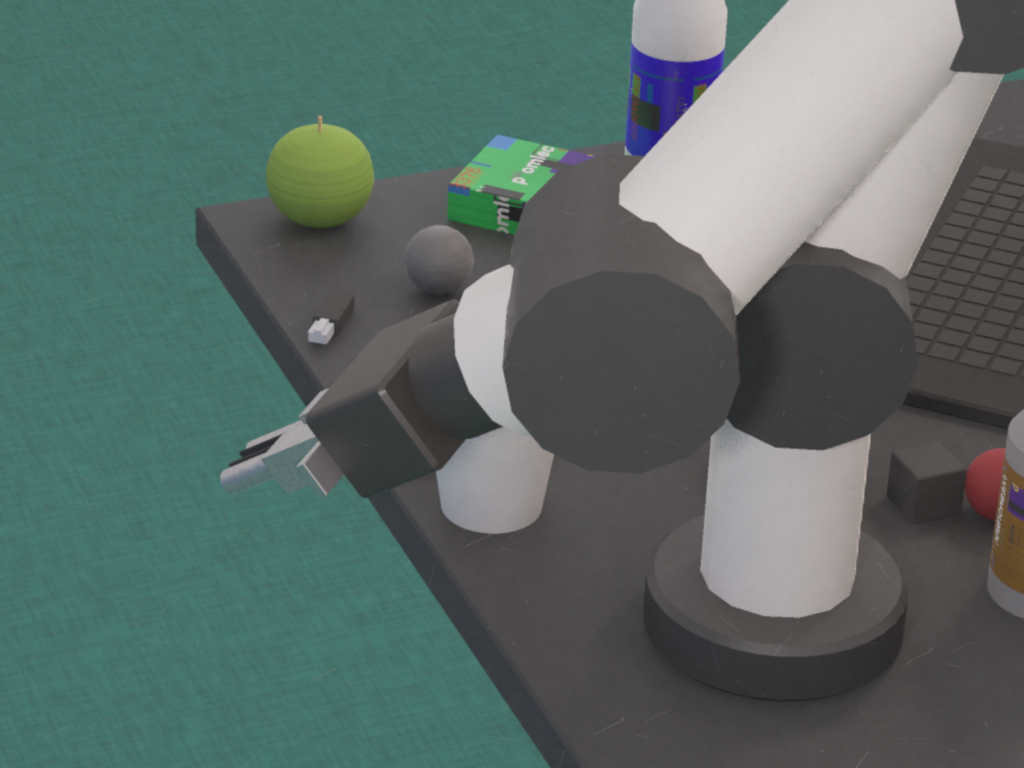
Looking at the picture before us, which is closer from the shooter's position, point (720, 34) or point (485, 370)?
point (485, 370)

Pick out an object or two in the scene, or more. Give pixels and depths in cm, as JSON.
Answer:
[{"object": "plug", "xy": [331, 316], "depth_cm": 188.6}]

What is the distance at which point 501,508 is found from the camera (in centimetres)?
169.9

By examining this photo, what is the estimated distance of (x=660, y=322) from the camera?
1356 mm

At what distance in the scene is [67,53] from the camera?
4303mm

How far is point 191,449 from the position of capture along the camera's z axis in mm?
3433

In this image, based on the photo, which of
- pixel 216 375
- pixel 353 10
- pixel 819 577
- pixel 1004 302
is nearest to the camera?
pixel 819 577

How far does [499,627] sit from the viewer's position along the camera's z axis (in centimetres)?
163.4

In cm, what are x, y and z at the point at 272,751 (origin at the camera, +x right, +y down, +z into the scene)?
(-22.9, 35.2, 297.3)

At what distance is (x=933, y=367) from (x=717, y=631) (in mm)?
347

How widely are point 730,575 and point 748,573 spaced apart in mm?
12

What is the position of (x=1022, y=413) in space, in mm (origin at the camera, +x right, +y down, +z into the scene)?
(268, 16, 1632)

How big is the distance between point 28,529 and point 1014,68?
2.04 meters

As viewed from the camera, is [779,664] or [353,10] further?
[353,10]

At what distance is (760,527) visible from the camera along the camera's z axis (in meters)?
1.57

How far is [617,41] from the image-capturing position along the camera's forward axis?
4.40m

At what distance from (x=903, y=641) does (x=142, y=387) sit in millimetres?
2012

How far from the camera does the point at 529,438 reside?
167.3 centimetres
